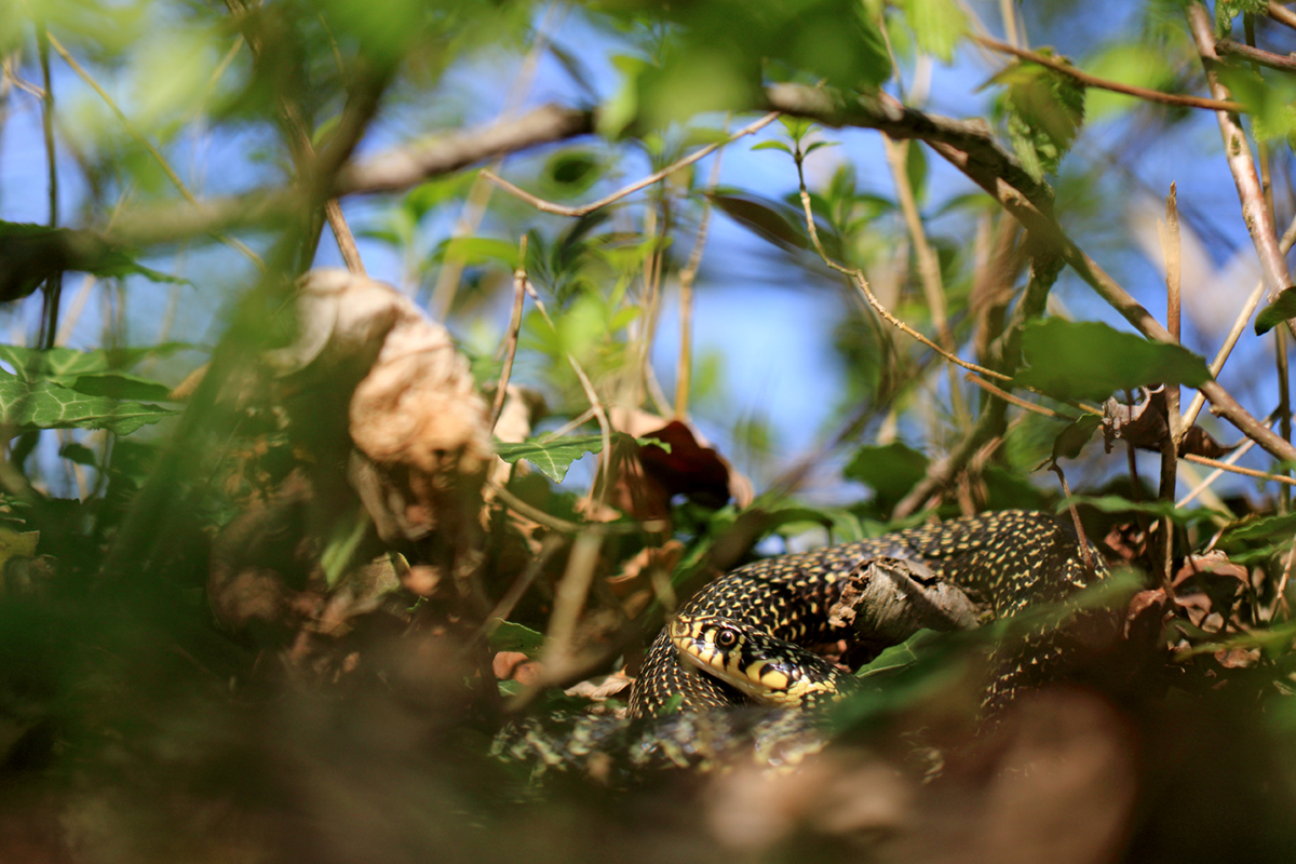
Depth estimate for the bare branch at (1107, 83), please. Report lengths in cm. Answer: Its depth is about 18.8 centimetres.
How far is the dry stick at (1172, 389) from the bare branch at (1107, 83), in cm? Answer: That's roughly 7.3 centimetres.
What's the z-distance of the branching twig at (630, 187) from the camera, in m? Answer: About 0.226 metres from the camera.
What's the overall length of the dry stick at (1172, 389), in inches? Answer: I'd say 3.9 inches.
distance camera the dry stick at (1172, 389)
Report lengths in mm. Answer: About 208 millimetres.
